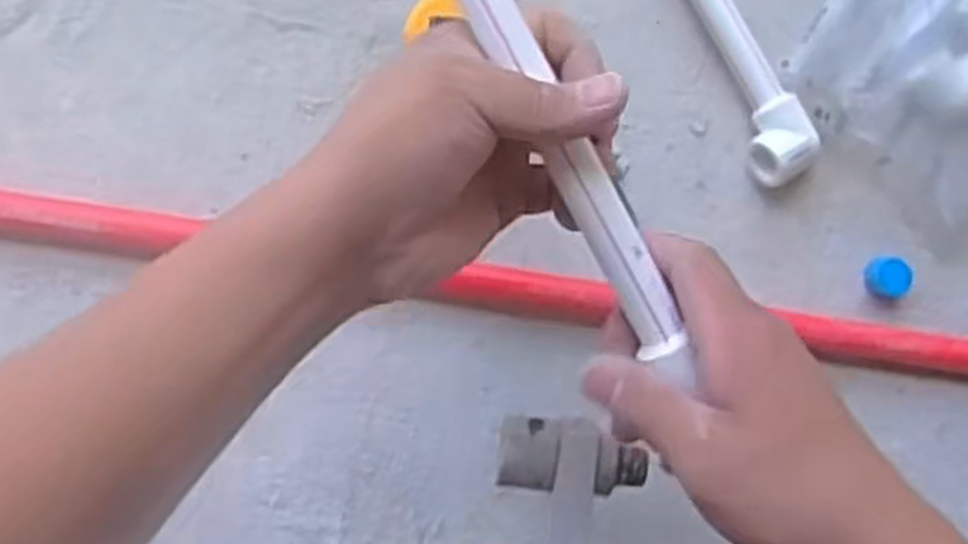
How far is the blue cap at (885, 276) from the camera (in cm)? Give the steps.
Edges: (863, 278), (913, 278)
Actual size ~ 2.9 cm
Size in the image = 913 - 863 = 50 px
Focal length ~ 1000 px
Depth = focal length * actual size / size in the image = 1000 * 2.9 / 50 = 58.0 cm
